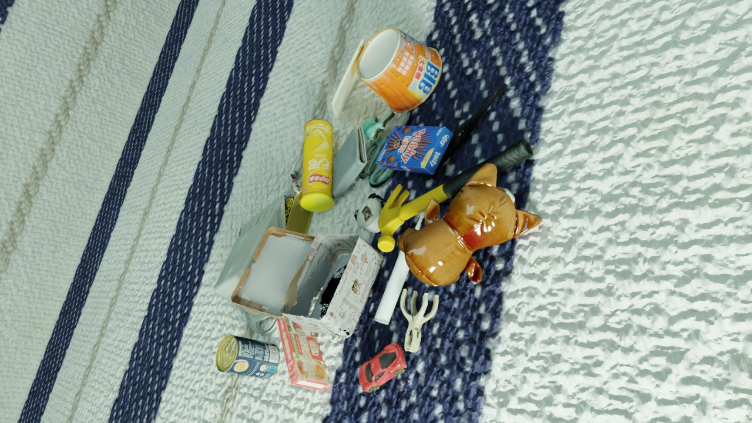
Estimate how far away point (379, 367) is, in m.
0.88
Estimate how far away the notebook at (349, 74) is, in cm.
118.2
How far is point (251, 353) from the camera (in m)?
1.08
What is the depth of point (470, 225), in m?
0.75
